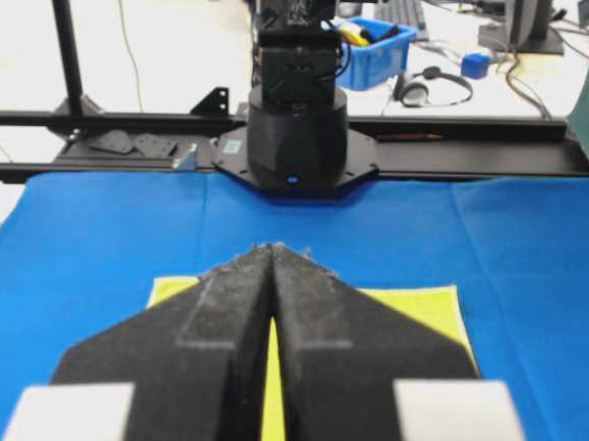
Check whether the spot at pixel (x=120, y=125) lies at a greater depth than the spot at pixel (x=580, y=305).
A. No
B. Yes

B

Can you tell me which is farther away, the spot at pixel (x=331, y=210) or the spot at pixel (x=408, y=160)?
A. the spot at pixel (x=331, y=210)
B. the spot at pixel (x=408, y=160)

B

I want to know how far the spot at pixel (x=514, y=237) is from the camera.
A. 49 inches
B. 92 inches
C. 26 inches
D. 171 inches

C

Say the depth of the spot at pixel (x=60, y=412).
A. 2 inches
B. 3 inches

B

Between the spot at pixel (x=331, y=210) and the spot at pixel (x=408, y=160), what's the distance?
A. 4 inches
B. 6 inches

B

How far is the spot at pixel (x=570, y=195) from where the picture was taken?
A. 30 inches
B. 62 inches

A

